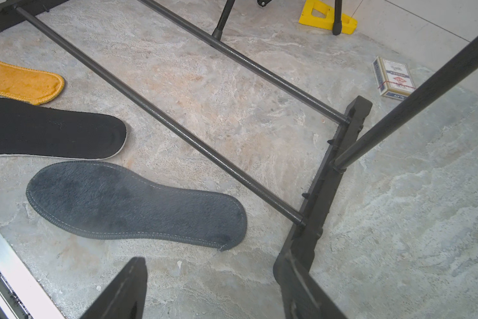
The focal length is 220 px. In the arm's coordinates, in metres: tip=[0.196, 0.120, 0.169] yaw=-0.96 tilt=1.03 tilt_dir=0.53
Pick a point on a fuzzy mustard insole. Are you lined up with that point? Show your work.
Fuzzy mustard insole: at (1, 80)
Where the gripper would land if lowered straight down: (192, 279)
Gap right in the picture ≈ -0.297 m
Gap up in the picture ≈ 0.233 m
Picture right, in the arm's axes = (cos(yaw), sin(yaw)) = (cos(-0.96), sin(-0.96)) = (0.574, -0.819)
Picture up, in the arm's axes = (-sin(yaw), cos(yaw)) = (0.819, 0.574)
Move = gap right · picture right + gap up · picture up = -0.297 · (0.574, -0.819) + 0.233 · (0.819, 0.574) = (0.020, 0.377) m
Target = tip + move = (0.196, 0.120) + (0.020, 0.377) = (0.216, 0.497) m
Length of the move = √(0.020² + 0.377²) = 0.378 m
Lined up (within 0.02 m)? 0.378 ≥ 0.02, so no
